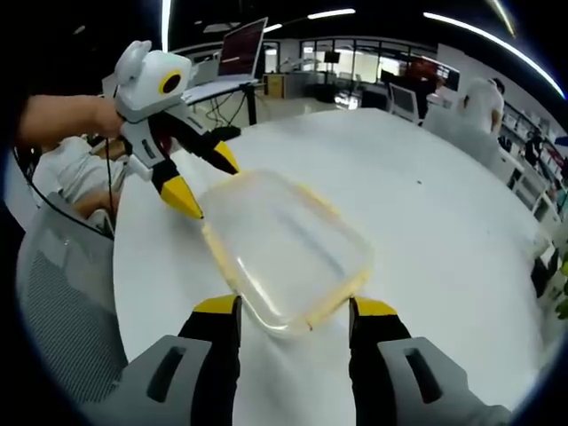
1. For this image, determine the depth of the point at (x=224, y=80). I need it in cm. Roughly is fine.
58
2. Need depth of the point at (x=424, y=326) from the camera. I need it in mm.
148
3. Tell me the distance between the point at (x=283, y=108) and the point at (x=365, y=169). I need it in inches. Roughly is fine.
143
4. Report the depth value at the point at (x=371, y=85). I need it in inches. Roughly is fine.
127
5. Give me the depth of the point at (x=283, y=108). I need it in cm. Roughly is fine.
333
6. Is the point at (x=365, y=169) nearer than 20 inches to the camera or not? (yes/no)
yes
